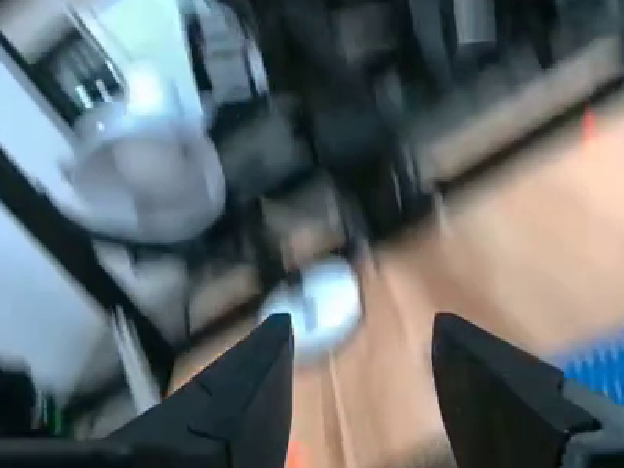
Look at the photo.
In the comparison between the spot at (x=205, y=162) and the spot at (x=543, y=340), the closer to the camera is the spot at (x=543, y=340).
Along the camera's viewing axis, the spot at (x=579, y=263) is 0.434 m out.
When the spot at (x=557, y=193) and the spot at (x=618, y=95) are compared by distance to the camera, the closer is the spot at (x=557, y=193).
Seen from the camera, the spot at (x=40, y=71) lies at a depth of 3.212 m.
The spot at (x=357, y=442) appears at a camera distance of 0.409 m.
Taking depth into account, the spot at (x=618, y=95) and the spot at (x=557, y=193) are 0.191 m apart.
